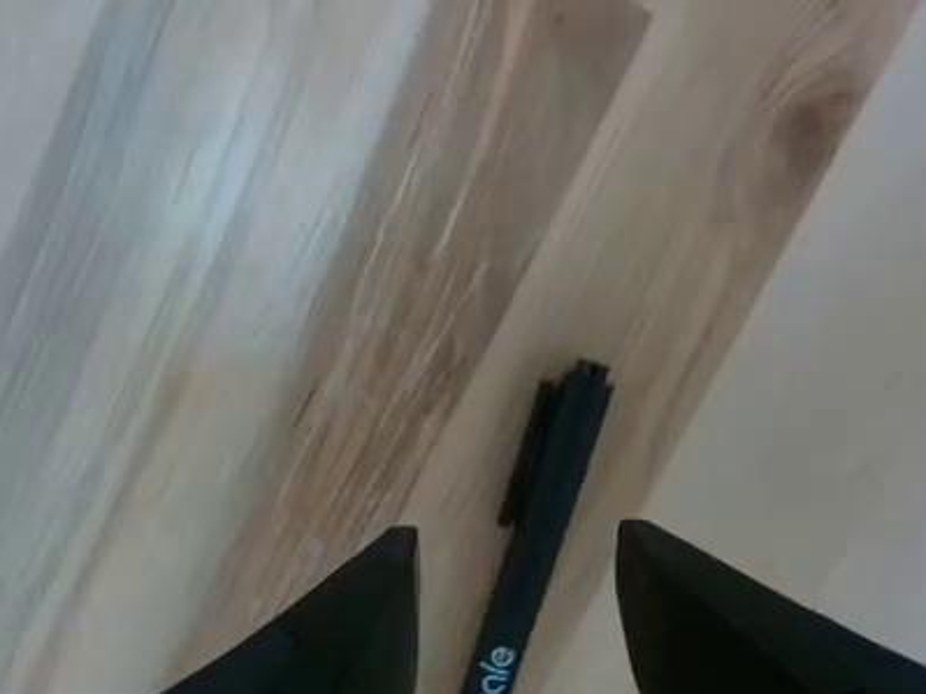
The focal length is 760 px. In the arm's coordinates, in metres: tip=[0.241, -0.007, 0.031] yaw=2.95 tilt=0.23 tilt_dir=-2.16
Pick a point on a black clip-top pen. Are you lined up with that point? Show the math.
Black clip-top pen: pixel (565, 425)
Where the gripper would land: (476, 490)
Error right in the image ~ 0.017 m
Error up in the image ~ 0.014 m
Image right, in the arm's axes = (cos(yaw), sin(yaw)) = (cos(2.95), sin(2.95)) = (-0.982, 0.190)
Image up, in the arm's axes = (-sin(yaw), cos(yaw)) = (-0.190, -0.982)
Move = error right * image right + error up * image up = 0.017 * (-0.982, 0.190) + 0.014 * (-0.190, -0.982) = (-0.019, -0.011) m
Goal = tip + move = (0.241, -0.007) + (-0.019, -0.011) = (0.222, -0.018) m
Distance to move = sqrt((-0.019)**2 + (-0.011)**2) = 0.022 m
Lined up (within 0.02 m)? 0.022 >= 0.02, so no
